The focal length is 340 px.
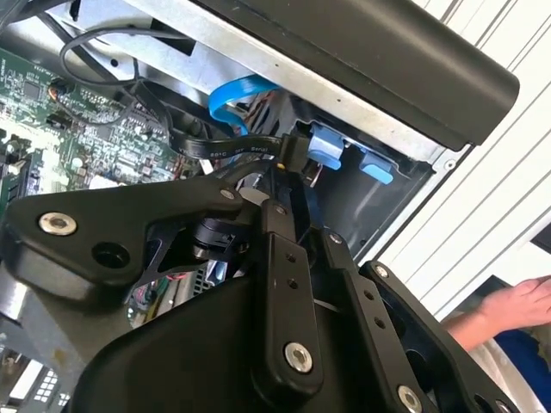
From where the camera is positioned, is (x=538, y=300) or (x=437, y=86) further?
(x=538, y=300)

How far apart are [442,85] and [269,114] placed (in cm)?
10.1

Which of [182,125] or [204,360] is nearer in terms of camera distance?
[204,360]

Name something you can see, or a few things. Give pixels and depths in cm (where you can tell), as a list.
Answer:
- black plug (294, 151): 12.6 cm
- flat black wire (225, 146)

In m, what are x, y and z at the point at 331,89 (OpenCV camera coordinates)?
(0.022, -0.045, 0.133)

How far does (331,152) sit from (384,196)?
5.4 cm

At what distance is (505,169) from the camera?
1.136 feet

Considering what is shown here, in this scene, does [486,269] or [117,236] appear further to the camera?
[486,269]

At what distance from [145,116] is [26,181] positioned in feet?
0.437

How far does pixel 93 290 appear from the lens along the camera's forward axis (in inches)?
2.54

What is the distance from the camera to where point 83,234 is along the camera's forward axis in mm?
70

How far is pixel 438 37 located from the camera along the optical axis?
0.426 feet

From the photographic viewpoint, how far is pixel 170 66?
191 mm

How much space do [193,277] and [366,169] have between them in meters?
0.186

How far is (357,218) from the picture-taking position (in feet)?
0.681

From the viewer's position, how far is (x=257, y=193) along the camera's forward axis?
13.4cm

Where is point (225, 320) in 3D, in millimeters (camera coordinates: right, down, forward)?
(-11, 26, 75)

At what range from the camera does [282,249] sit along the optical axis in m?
0.097
